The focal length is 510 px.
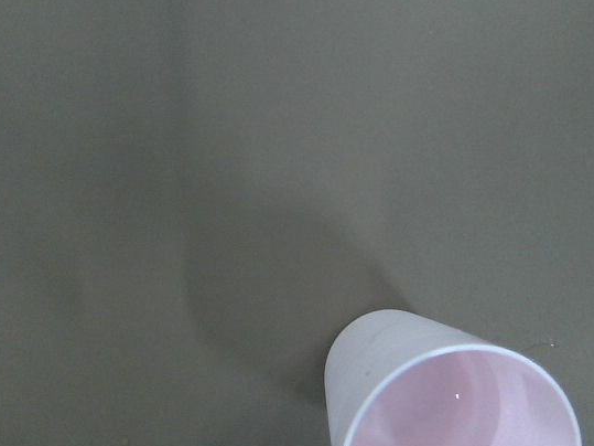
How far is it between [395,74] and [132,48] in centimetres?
11.3

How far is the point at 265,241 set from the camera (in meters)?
0.225

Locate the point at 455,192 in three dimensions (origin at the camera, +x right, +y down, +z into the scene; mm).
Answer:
(73, -14, 234)

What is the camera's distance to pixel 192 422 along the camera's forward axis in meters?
0.228

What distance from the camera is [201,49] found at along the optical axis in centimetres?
21.5

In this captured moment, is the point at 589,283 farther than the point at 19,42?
Yes

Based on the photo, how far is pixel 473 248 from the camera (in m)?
0.237

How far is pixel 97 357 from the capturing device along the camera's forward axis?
22.1cm

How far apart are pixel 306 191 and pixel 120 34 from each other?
101 mm

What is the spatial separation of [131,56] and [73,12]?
0.094 ft

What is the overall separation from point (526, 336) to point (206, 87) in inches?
7.36

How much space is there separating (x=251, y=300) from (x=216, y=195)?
48mm

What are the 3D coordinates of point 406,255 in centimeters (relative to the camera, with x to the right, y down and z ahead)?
(5.0, 1.5, 23.4)

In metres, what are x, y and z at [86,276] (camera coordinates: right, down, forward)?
(-0.088, 0.022, 0.217)

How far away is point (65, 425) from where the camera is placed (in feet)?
0.726

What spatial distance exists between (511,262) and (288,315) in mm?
108

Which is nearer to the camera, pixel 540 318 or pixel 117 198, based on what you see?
pixel 117 198

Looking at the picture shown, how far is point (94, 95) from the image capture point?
212mm

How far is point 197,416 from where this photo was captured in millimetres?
228

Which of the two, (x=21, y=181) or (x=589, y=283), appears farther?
(x=589, y=283)

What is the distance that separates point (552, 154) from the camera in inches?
9.39
